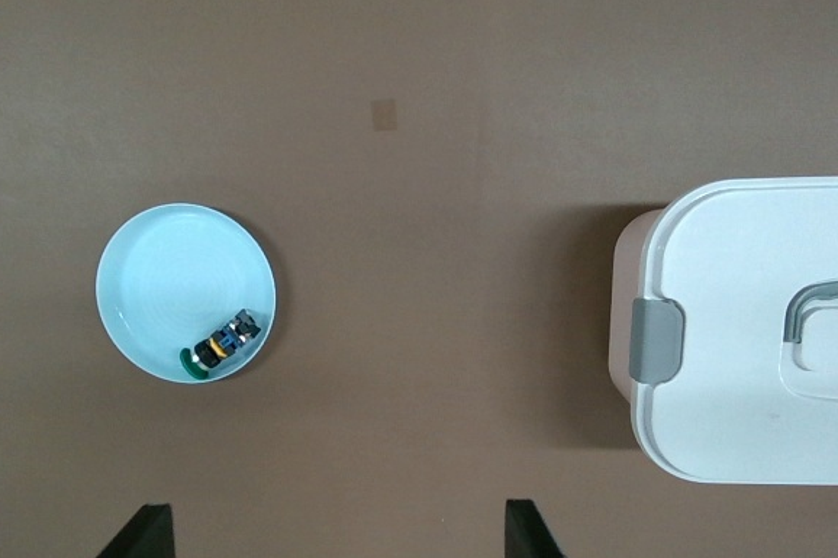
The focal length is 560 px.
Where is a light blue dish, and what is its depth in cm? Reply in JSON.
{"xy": [181, 267], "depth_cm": 58.3}
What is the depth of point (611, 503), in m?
0.603
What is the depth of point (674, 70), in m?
0.530
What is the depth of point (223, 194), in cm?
56.9
